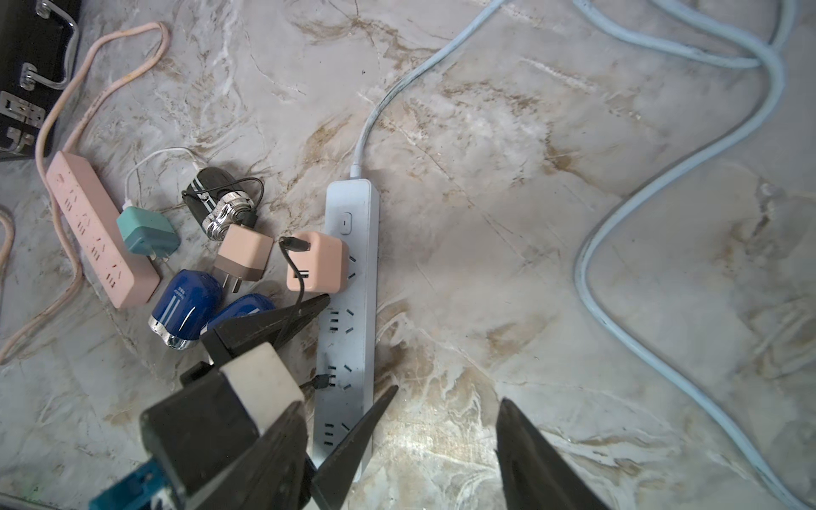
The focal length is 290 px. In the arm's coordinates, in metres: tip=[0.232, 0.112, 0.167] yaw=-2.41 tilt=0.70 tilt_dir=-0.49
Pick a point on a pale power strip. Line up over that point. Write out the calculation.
Pale power strip: pixel (353, 344)
Spot straight below the gripper: (452, 352)
Error right in the picture ≈ -0.079 m
Error up in the picture ≈ 0.006 m
Picture right, in the arm's axes = (cos(yaw), sin(yaw)) = (cos(-2.41), sin(-2.41)) = (-0.744, -0.668)
Picture up, in the arm's axes = (-sin(yaw), cos(yaw)) = (0.668, -0.744)
Move = error right * picture right + error up * picture up = -0.079 * (-0.744, -0.668) + 0.006 * (0.668, -0.744) = (0.063, 0.048) m
New position = tip + move = (0.232, 0.112) + (0.063, 0.048) = (0.295, 0.160) m
Length of the move = sqrt(0.063^2 + 0.048^2) = 0.079 m
Already lined up (within 0.02 m)? 0.079 >= 0.02, so no
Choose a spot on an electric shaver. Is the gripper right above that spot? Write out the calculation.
Electric shaver: pixel (218, 205)
Spot straight below the gripper: (452, 352)
Error right in the picture ≈ -0.221 m
Error up in the picture ≈ 0.126 m
Picture right, in the arm's axes = (cos(yaw), sin(yaw)) = (cos(-2.41), sin(-2.41)) = (-0.744, -0.668)
Picture up, in the arm's axes = (-sin(yaw), cos(yaw)) = (0.668, -0.744)
Move = error right * picture right + error up * picture up = -0.221 * (-0.744, -0.668) + 0.126 * (0.668, -0.744) = (0.249, 0.054) m
New position = tip + move = (0.232, 0.112) + (0.249, 0.054) = (0.481, 0.166) m
Length of the move = sqrt(0.249^2 + 0.054^2) = 0.255 m
Lined up (within 0.02 m)? 0.255 >= 0.02, so no
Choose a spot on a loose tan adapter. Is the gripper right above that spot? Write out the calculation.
Loose tan adapter: pixel (243, 256)
Spot straight below the gripper: (452, 352)
Error right in the picture ≈ -0.194 m
Error up in the picture ≈ 0.079 m
Picture right, in the arm's axes = (cos(yaw), sin(yaw)) = (cos(-2.41), sin(-2.41)) = (-0.744, -0.668)
Picture up, in the arm's axes = (-sin(yaw), cos(yaw)) = (0.668, -0.744)
Move = error right * picture right + error up * picture up = -0.194 * (-0.744, -0.668) + 0.079 * (0.668, -0.744) = (0.197, 0.071) m
New position = tip + move = (0.232, 0.112) + (0.197, 0.071) = (0.429, 0.183) m
Length of the move = sqrt(0.197^2 + 0.071^2) = 0.209 m
Lined up (within 0.02 m)? 0.209 >= 0.02, so no
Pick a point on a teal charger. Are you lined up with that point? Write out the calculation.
Teal charger: pixel (148, 232)
Spot straight below the gripper: (452, 352)
Error right in the picture ≈ -0.312 m
Error up in the picture ≈ 0.106 m
Picture right, in the arm's axes = (cos(yaw), sin(yaw)) = (cos(-2.41), sin(-2.41)) = (-0.744, -0.668)
Picture up, in the arm's axes = (-sin(yaw), cos(yaw)) = (0.668, -0.744)
Move = error right * picture right + error up * picture up = -0.312 * (-0.744, -0.668) + 0.106 * (0.668, -0.744) = (0.303, 0.130) m
New position = tip + move = (0.232, 0.112) + (0.303, 0.130) = (0.535, 0.242) m
Length of the move = sqrt(0.303^2 + 0.130^2) = 0.330 m
Lined up (within 0.02 m)? 0.330 >= 0.02, so no
